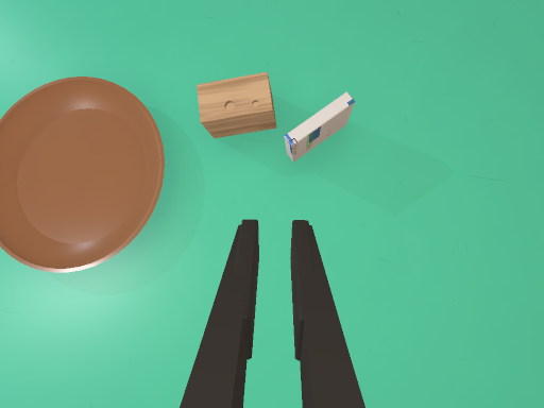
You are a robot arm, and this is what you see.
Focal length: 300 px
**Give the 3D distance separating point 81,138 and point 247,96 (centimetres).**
19.6

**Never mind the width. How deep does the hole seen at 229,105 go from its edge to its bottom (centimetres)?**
0.4

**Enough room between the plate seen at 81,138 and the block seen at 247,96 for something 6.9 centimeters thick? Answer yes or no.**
no

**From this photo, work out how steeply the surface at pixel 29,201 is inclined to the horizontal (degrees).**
0

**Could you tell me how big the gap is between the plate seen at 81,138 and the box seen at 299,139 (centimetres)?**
12.1

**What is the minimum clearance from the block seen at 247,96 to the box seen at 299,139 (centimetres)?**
2.9

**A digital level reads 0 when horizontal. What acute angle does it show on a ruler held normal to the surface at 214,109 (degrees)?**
90

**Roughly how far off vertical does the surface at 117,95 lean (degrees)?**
51

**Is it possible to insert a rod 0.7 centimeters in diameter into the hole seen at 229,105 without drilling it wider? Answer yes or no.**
yes

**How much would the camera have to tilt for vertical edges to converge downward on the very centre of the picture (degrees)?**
9

